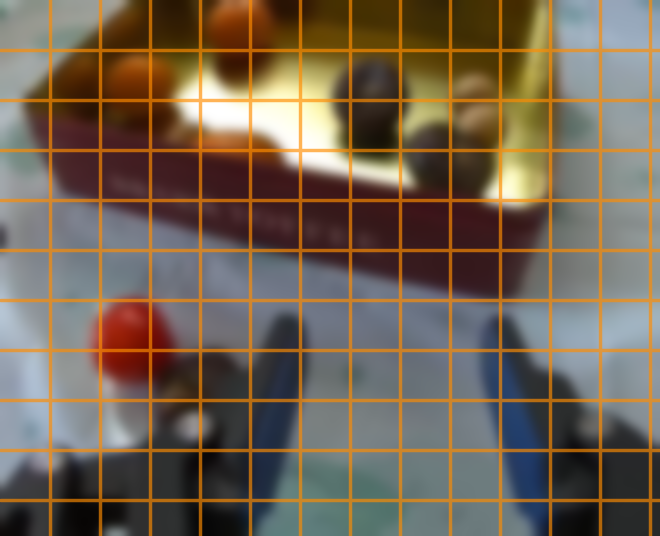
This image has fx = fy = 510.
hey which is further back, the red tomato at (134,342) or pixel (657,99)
pixel (657,99)
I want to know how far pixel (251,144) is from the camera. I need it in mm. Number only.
193
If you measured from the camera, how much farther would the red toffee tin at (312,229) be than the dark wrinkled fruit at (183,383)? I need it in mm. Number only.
30
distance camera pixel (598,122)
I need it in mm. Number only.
240
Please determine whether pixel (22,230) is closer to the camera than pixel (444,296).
no
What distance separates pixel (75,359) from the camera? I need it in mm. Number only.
184
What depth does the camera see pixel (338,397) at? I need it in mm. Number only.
171
